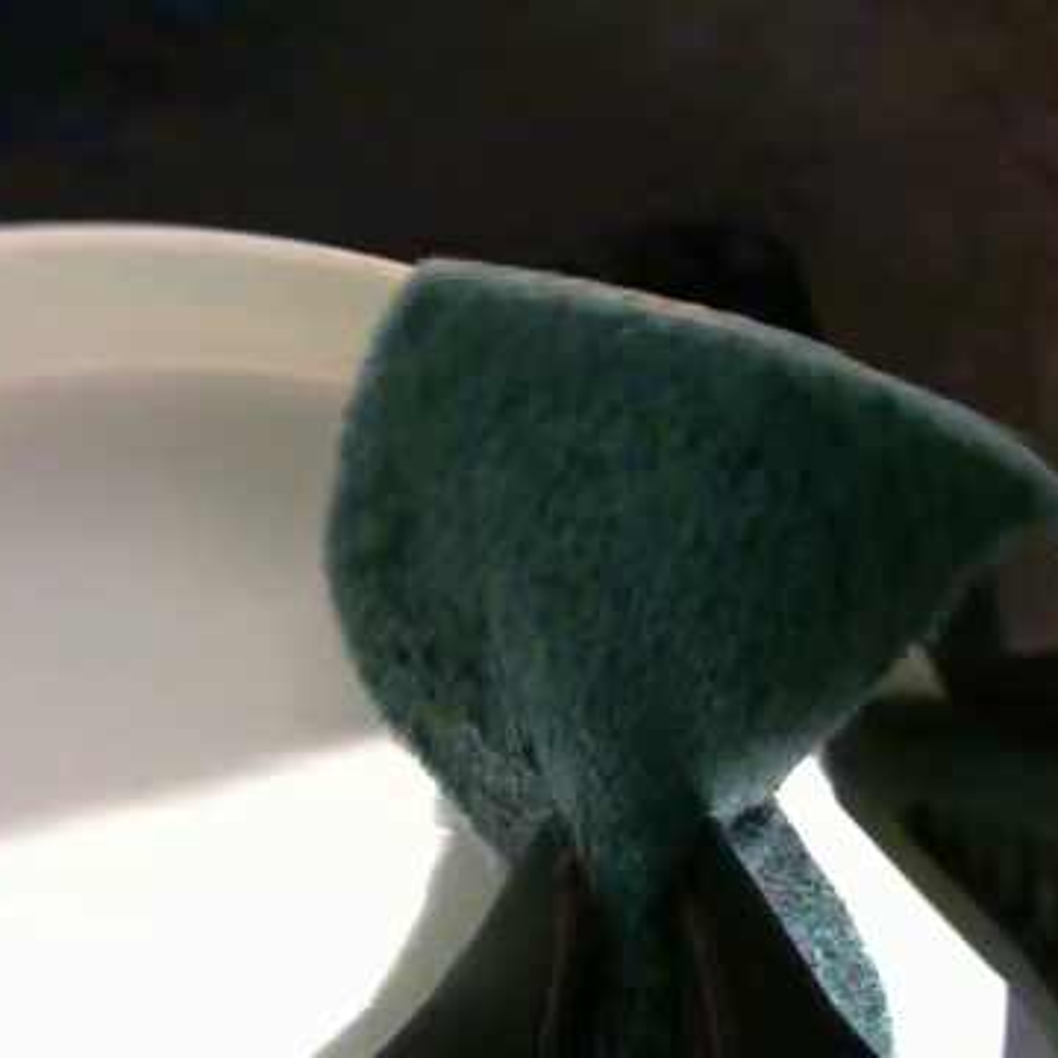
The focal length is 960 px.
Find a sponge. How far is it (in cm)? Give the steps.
Position in the image: (624, 559)
Edge pixels: (350, 400), (812, 748)
Span in the image = √((812 − 350)² + (748 − 400)²) = 578 px
Physical span ≈ 5.0 cm
Distance from the camera = focal length × physical span ÷ span in the image = 960 × 5.0 ÷ 578 = 8.3 cm
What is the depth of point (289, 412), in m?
0.095
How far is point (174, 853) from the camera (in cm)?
10.1
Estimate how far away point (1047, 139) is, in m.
0.137
